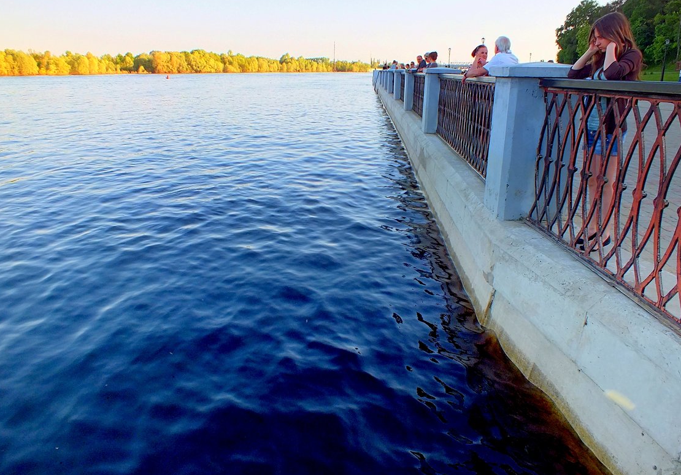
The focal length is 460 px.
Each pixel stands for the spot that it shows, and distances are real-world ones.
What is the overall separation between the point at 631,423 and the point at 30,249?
7607 mm

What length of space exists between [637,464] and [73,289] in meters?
5.71

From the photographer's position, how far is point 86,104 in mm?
33708

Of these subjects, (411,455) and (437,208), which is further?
(437,208)

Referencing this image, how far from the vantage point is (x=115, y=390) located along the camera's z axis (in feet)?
12.4

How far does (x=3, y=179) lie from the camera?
11.4 meters

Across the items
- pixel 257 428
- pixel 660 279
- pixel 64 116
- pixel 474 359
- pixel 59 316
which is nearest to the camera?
pixel 660 279

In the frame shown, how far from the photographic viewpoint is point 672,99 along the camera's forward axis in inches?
98.2

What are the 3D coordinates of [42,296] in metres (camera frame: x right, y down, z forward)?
(-3.48, 0.68, 5.40)

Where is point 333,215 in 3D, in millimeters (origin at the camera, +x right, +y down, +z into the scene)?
(-128, -394, 8366)

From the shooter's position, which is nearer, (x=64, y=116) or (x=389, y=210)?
(x=389, y=210)

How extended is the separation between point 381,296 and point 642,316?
296 cm

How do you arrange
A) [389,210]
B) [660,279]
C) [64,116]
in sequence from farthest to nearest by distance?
[64,116] > [389,210] > [660,279]

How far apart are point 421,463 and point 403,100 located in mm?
18234

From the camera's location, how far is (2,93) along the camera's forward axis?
47.6 m

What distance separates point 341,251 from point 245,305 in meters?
2.01

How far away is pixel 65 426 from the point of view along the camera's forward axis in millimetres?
3397

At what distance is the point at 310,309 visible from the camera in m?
5.05

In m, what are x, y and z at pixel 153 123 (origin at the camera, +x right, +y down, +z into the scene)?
(-9.18, -5.59, 22.70)

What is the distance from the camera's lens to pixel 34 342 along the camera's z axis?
176 inches

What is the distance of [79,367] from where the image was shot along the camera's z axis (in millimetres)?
4086

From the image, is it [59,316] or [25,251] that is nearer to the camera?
[59,316]

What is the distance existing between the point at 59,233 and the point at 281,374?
18.2 ft
